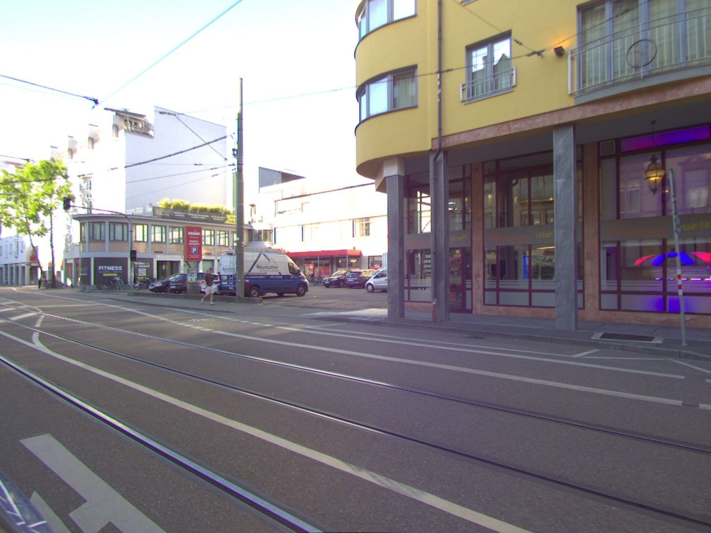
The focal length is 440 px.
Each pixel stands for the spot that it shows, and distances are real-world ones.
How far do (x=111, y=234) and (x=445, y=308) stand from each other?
36074mm

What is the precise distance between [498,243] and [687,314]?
5.35 metres

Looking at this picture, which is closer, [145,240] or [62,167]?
[145,240]

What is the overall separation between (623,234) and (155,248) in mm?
39607

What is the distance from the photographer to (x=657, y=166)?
1091 cm

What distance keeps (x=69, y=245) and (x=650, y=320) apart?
6148 centimetres

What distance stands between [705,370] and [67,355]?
12.7 meters

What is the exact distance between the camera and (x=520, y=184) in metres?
16.3

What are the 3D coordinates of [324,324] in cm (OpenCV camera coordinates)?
(-112, 203, 1583)

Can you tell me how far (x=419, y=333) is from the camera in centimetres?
1301

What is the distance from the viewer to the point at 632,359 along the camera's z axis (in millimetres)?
9014

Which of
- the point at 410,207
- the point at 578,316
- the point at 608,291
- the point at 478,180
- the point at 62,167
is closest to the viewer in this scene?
the point at 578,316

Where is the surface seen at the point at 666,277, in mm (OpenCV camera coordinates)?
(8169, 276, 11688)

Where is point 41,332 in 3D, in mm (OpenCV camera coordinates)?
(-9989, 2043, 14027)

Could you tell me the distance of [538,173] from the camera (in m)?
14.0

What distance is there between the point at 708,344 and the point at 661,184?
3.89 m

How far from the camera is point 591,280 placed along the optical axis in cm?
1289

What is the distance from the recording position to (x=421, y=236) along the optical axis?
61.8 ft

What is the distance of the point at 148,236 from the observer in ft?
135

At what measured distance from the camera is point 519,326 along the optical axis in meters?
14.0

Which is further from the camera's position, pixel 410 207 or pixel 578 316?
pixel 410 207

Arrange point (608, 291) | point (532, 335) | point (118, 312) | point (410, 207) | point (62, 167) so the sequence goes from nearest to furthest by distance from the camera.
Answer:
point (532, 335)
point (608, 291)
point (410, 207)
point (118, 312)
point (62, 167)

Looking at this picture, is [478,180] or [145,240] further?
[145,240]
